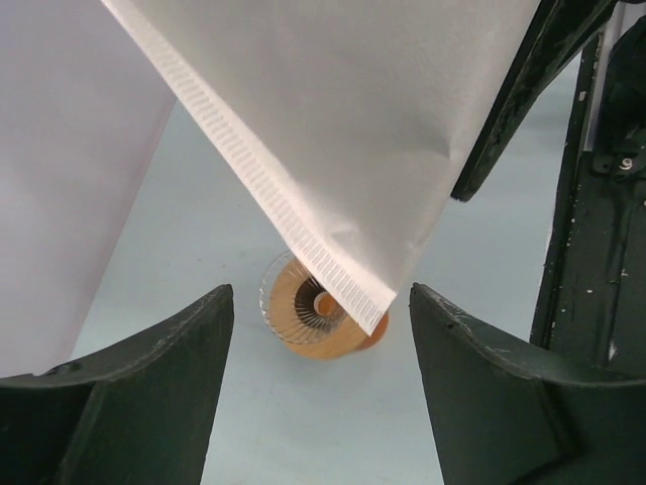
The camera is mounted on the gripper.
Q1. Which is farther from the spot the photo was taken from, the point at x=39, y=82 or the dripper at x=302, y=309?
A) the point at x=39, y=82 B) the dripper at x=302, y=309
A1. A

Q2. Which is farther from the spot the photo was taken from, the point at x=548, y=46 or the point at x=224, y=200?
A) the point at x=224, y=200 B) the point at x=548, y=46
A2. A

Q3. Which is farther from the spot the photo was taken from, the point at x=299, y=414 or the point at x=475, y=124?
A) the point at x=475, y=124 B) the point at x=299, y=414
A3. B

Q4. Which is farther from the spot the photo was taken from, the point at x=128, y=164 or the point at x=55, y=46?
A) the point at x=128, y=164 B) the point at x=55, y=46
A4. A

